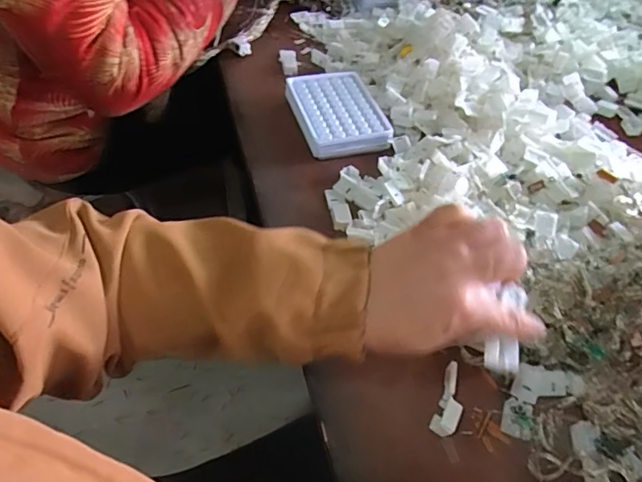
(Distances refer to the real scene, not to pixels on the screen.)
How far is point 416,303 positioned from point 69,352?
0.202 meters

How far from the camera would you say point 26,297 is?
246 mm

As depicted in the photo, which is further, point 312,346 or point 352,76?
point 352,76

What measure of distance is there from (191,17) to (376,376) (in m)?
0.457

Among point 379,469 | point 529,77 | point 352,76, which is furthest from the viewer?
point 529,77

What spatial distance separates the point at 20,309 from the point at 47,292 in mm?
33

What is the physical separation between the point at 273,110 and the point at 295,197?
0.149 m

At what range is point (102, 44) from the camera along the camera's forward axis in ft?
1.654

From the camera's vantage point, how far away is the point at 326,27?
737 millimetres

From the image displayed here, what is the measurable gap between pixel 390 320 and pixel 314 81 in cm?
41.5

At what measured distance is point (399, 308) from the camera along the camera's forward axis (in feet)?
0.951

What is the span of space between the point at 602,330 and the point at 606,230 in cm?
14.1

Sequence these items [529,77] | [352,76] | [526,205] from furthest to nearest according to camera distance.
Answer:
[529,77], [352,76], [526,205]

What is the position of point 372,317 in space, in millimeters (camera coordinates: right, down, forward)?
(32, 47, 292)

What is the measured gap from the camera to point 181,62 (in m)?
0.575

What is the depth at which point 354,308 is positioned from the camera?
0.948 feet

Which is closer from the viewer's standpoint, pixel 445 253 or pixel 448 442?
pixel 445 253

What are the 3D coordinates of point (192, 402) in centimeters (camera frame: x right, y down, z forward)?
(-29.8, 37.3, 110.1)

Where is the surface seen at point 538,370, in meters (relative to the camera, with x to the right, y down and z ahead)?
(0.177, 0.105, 0.389)

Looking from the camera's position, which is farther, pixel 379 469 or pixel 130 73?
pixel 130 73

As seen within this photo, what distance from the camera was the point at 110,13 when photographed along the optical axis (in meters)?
0.507

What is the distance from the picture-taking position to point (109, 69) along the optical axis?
51.2 centimetres

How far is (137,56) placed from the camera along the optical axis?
52.7 cm
